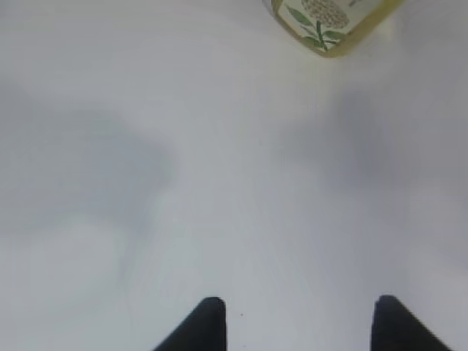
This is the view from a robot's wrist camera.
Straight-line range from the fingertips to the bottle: 6.2 inches.
